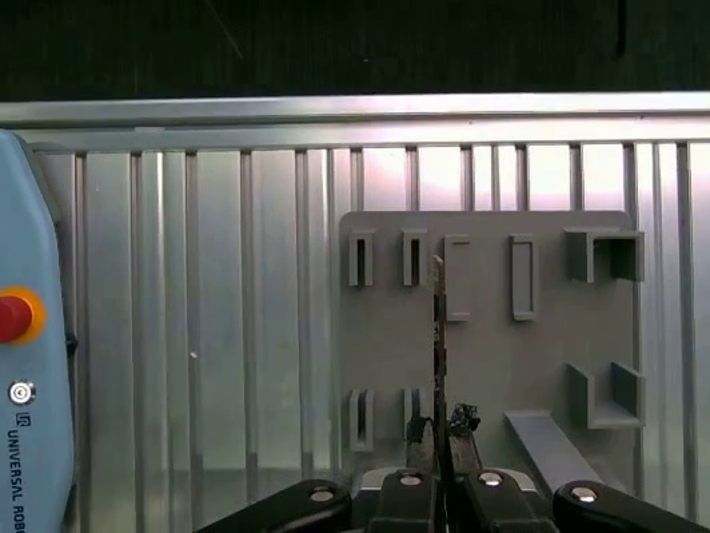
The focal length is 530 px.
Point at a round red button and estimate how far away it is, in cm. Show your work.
Position in the image: (3, 315)
Edges: (5, 297), (5, 342)
Size in the image = 342 - 297 = 45 px
True size ≈ 2.8 cm
Depth = focal length * true size / size in the image = 530 * 2.8 / 45 = 33.0 cm
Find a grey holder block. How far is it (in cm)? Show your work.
Position in the image: (614, 246)
Edges: (566, 255), (642, 255)
Size in the image = 642 - 566 = 76 px
True size ≈ 4.9 cm
Depth = focal length * true size / size in the image = 530 * 4.9 / 76 = 34.2 cm
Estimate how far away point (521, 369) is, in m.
0.37
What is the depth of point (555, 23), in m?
1.20
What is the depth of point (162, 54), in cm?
118.7
